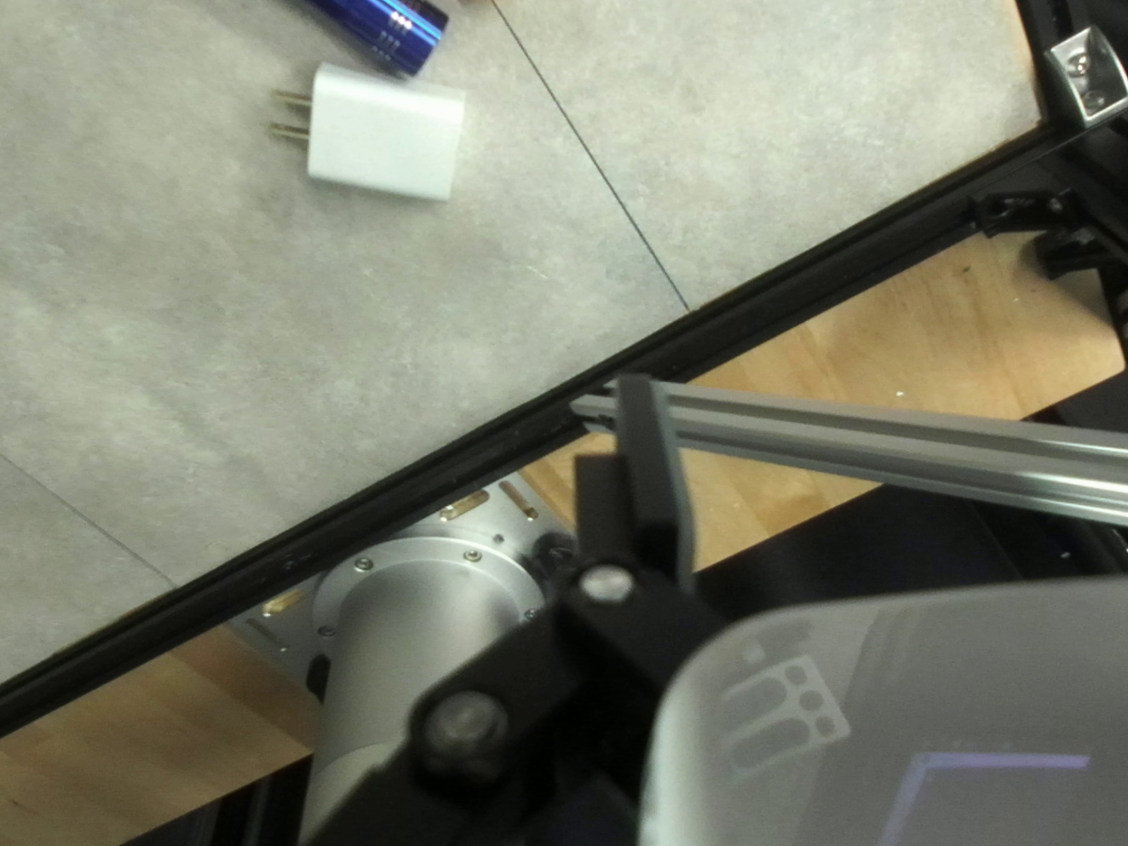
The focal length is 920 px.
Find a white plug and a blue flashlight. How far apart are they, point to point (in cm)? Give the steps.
White plug: at (380, 135), depth ≈ 32.5 cm
Blue flashlight: at (368, 20), depth ≈ 30.8 cm
Gap in the image plane ≈ 3.4 cm
Depth gap = 32.5 − 30.8 = 1.7 cm
Straight-line distance = √(gap in the image plane² + depth gap²) = √(3.4² + 1.7²) = 3.8 cm
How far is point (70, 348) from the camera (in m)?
0.393
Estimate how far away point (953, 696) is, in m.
0.073
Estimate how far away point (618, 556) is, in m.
0.111
